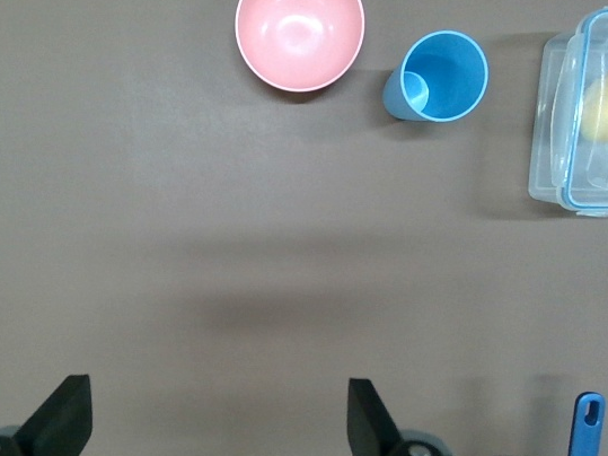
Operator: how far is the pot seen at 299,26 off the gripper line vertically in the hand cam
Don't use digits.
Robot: twenty-five centimetres up
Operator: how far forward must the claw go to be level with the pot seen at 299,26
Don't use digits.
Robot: thirty-five centimetres
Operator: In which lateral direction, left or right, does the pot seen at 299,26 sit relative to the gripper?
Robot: right
